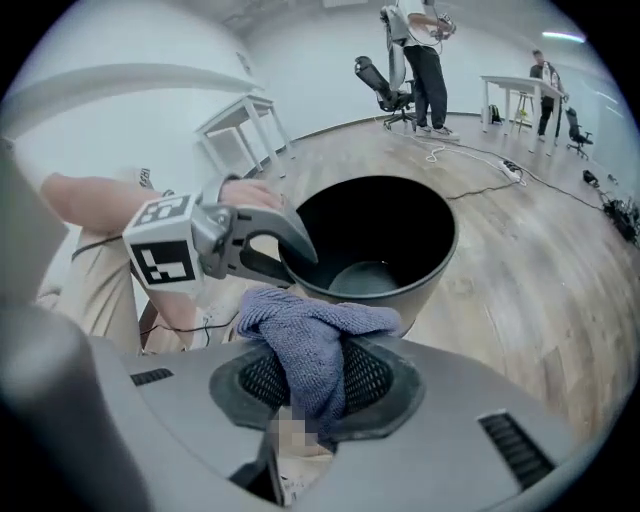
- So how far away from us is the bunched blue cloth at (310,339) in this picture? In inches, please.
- 2.9 in.
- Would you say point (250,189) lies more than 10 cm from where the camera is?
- Yes.
